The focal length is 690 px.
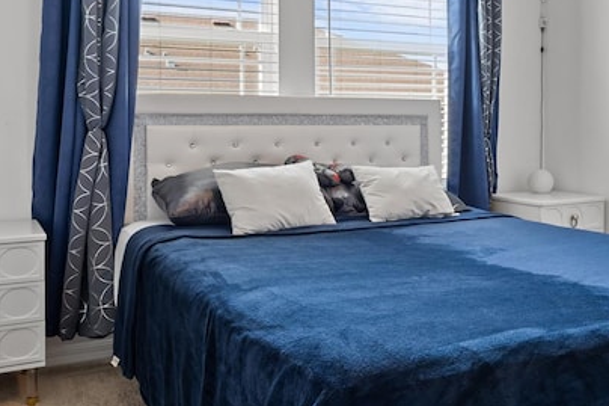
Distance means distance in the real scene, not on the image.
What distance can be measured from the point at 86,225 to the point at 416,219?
1.46 metres

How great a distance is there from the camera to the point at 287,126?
3498mm

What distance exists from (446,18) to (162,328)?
2631 mm

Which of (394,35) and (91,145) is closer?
(91,145)

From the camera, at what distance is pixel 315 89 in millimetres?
3685

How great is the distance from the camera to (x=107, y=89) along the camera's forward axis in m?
3.10

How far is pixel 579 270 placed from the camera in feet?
6.66

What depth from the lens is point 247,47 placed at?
3548mm

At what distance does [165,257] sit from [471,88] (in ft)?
7.32

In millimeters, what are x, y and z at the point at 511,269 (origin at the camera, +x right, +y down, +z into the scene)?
(636, 204, 2089)

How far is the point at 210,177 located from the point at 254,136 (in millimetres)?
453

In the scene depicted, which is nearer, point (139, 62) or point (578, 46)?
point (139, 62)

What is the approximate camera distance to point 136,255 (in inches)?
106

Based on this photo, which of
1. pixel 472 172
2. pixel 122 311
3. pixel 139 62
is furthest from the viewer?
pixel 472 172

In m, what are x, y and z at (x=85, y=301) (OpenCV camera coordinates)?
(-0.96, 0.43, 3.19)

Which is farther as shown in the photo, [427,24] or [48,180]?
[427,24]

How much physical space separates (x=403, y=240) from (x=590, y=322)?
46.1 inches

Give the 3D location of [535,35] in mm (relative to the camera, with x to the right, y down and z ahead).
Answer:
(1464, -1059, 4211)

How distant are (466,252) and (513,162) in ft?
6.68

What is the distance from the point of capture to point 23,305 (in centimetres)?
279

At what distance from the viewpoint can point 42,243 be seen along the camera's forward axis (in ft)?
9.16

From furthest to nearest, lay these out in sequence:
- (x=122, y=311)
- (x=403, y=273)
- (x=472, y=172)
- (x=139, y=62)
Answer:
(x=472, y=172) → (x=139, y=62) → (x=122, y=311) → (x=403, y=273)

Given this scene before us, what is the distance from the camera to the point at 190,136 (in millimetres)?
3329
